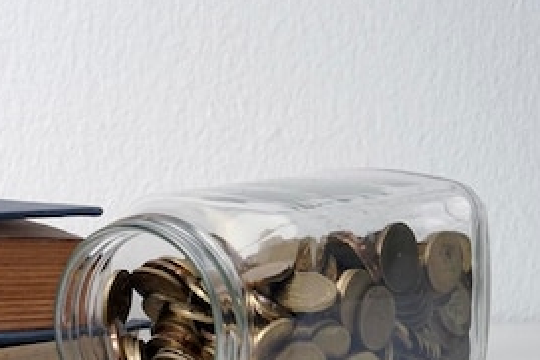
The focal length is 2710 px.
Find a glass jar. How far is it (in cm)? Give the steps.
Position in the image: (278, 305)
Edge pixels: (56, 337), (485, 273)
Span in pixels = √((485 - 56)² + (337 - 273)²) = 434 px
Real span ≈ 13.4 cm
Depth = focal length · real span / span in pixels = 2710 · 13.4 / 434 = 83.7 cm
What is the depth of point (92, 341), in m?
0.855
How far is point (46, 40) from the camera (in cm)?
113.1
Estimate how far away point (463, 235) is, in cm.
88.4
